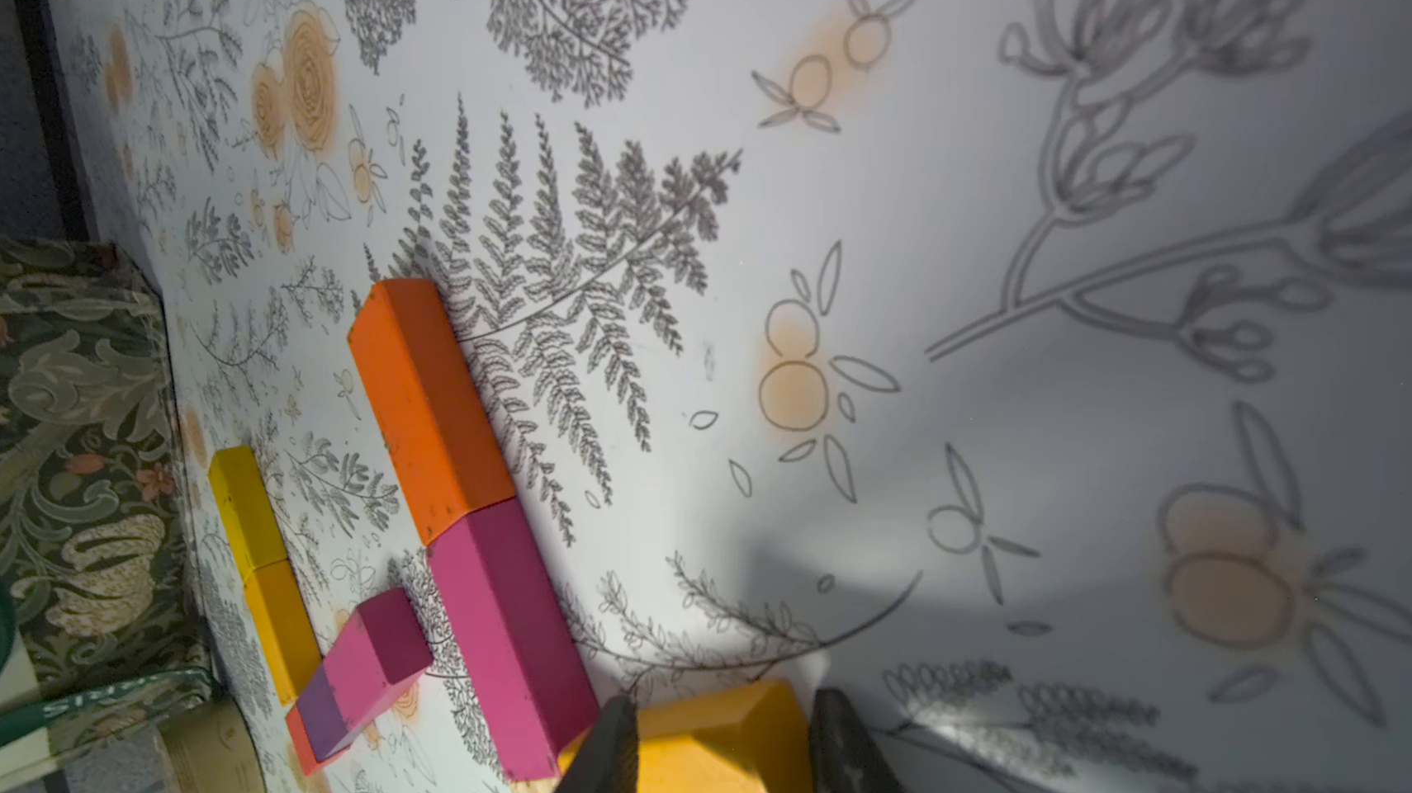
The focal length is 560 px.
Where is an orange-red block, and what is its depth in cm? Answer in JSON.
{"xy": [418, 381], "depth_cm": 13.2}
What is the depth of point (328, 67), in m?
0.166
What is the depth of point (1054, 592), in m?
0.071
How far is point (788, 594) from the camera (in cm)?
9.6
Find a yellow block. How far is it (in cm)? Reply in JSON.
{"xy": [236, 474], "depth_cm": 27.0}
